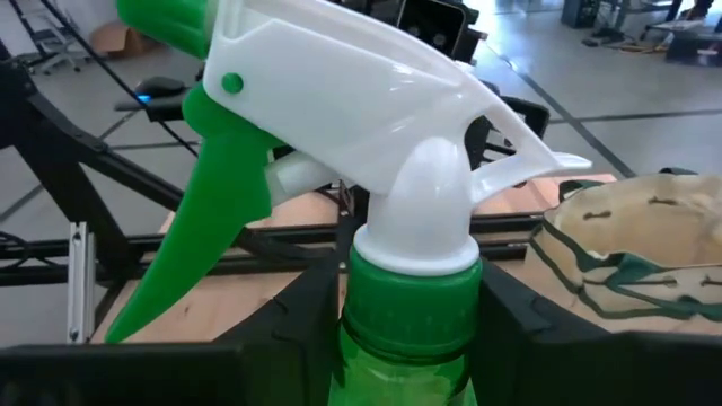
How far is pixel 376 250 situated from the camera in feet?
0.246

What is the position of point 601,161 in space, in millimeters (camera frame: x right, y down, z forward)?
(1468, -258, 2190)

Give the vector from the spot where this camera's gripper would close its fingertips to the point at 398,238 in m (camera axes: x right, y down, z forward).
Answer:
(-0.003, -0.012, -0.037)

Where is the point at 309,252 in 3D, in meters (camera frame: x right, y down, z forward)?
(-0.066, 0.064, 0.498)

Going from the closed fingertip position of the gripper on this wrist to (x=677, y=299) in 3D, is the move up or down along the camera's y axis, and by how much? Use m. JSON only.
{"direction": "down", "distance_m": 0.058}

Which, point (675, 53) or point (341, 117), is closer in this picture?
point (341, 117)

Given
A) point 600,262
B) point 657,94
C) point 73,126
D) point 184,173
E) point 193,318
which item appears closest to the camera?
point 600,262

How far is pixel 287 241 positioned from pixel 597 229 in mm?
385

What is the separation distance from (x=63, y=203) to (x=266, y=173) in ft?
1.574

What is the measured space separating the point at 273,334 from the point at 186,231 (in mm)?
38

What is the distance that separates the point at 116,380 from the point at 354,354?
0.052 metres

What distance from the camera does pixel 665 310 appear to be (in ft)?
0.976

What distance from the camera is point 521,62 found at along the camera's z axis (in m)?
3.592

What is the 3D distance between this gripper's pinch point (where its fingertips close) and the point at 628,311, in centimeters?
29.9

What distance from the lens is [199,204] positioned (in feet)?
0.266

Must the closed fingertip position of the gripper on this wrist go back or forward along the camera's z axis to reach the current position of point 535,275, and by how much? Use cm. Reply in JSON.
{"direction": "forward", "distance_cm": 24.7}

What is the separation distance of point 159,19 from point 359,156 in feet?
0.166

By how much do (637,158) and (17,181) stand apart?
3.833m

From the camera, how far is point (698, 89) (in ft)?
9.357

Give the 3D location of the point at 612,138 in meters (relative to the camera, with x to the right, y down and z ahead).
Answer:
(1.674, -0.439, 2.396)

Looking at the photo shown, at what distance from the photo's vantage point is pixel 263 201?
80 millimetres

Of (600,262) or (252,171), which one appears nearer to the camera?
(252,171)

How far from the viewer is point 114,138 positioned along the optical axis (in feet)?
9.645

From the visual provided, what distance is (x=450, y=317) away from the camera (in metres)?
0.072

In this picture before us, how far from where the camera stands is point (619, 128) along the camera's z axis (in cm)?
249.2

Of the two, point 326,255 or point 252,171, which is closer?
point 252,171

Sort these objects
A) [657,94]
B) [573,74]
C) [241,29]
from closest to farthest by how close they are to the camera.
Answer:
[241,29]
[657,94]
[573,74]
